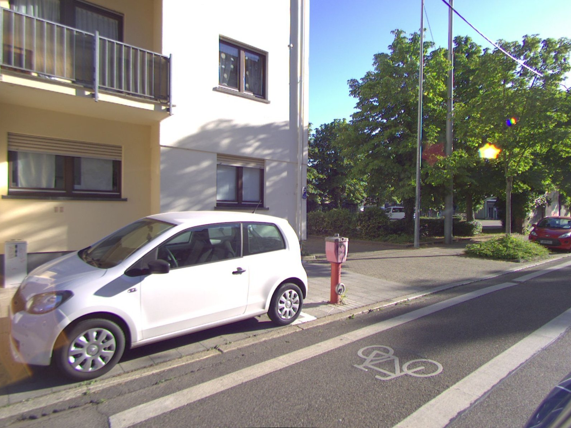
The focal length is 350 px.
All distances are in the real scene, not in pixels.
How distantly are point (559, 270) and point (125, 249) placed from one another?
35.5 feet

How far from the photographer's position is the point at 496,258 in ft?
38.8

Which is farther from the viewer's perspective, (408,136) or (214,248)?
(408,136)

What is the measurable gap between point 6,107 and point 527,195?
83.8 feet

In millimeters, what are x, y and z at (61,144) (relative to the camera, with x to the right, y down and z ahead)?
(-4415, -1323, 6910)

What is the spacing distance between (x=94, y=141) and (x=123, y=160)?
2.12 ft

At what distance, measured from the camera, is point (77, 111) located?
6911 millimetres

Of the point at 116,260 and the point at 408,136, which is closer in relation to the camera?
the point at 116,260

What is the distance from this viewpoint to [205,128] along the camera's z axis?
26.9 ft

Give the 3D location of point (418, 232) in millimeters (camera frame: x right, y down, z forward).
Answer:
(6069, 787, 16193)

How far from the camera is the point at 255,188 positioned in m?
9.41

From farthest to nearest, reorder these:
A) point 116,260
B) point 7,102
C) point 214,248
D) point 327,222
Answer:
1. point 327,222
2. point 7,102
3. point 214,248
4. point 116,260

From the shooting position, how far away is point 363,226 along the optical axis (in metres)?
15.8

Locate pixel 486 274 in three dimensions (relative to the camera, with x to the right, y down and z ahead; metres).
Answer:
(5.07, 1.47, 9.02)

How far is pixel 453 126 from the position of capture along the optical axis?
1536cm

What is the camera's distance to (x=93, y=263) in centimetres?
365

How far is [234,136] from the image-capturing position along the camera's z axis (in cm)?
866

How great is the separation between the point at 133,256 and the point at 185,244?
1786 mm

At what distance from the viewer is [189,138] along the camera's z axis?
7.93 m

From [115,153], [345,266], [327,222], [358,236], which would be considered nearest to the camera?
[115,153]

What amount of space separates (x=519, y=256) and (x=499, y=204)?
15.9 metres

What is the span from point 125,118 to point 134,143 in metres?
0.54

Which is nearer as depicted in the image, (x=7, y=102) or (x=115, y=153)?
(x=7, y=102)
